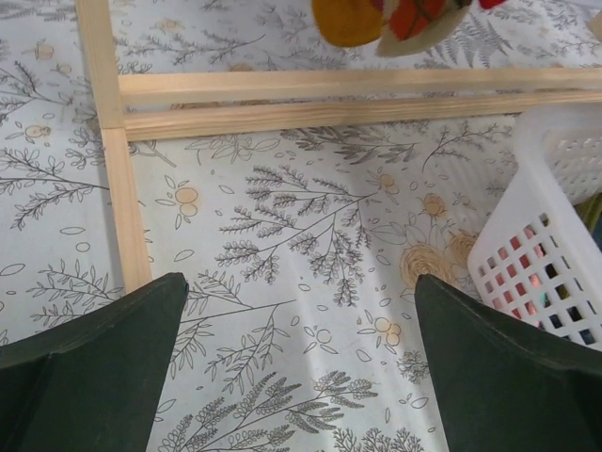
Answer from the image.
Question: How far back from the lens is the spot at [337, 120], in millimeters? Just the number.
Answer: 290

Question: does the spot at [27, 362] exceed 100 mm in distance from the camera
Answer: No.

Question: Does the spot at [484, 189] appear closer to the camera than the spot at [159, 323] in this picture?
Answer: No.

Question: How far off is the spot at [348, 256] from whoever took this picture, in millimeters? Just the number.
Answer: 247

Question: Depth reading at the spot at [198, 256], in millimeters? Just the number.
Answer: 222

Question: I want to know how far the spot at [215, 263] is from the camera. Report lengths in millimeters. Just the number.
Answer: 223

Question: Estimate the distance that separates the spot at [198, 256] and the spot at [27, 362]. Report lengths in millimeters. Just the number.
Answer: 151

